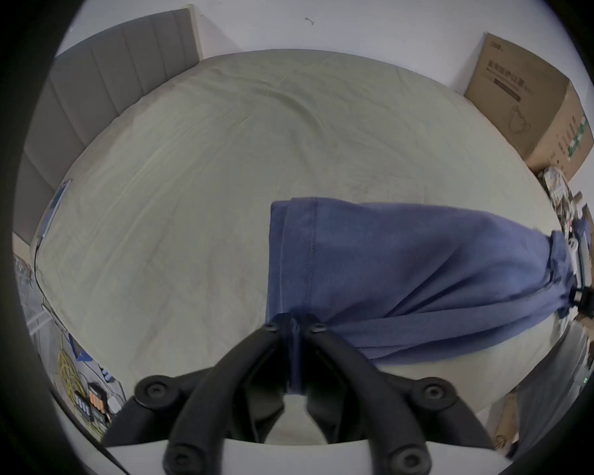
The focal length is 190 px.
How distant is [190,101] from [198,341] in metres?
0.434

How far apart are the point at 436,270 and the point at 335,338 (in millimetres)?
117

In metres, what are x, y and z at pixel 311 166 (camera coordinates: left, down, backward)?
(-0.016, -0.076, -0.191)

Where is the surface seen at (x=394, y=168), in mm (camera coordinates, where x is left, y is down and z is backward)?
(-116, -82, -197)

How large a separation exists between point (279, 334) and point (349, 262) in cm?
7.3

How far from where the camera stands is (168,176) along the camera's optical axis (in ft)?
0.604

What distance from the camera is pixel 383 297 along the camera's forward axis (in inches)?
5.07

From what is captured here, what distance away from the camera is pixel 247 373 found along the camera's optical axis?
5.6 cm

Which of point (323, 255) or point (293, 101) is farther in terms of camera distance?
point (293, 101)

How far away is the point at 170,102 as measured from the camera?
1.007ft

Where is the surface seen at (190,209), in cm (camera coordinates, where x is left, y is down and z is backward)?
(10.2, -2.7, -16.3)

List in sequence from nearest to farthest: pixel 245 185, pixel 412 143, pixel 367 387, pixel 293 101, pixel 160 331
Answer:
1. pixel 367 387
2. pixel 160 331
3. pixel 245 185
4. pixel 412 143
5. pixel 293 101

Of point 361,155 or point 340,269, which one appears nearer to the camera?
point 340,269

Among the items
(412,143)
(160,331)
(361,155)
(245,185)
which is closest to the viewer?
(160,331)

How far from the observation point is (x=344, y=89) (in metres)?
0.307

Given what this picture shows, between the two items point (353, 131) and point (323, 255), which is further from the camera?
point (353, 131)

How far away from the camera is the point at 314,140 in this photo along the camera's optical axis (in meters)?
0.213

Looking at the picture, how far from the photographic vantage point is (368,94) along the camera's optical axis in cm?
30.3

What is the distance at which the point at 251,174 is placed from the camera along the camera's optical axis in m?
0.183

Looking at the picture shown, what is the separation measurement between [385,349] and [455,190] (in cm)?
21.8

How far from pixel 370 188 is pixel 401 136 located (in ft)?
0.453

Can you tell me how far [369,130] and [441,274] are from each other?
8.36 inches

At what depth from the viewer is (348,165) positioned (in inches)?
7.64
